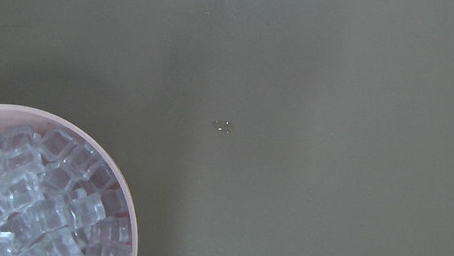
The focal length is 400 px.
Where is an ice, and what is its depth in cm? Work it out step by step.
Location: (83, 211)
Opposite edges: (80, 199), (89, 224)
Size in pixels = sqrt((89 - 80)**2 + (224 - 199)**2) = 27 px
Physical size ~ 2.1 cm
Depth = focal length * physical size / size in pixels = 400 * 2.1 / 27 = 31.1 cm
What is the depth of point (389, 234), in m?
0.39
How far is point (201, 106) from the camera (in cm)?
39.2
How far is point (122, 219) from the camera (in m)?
0.33
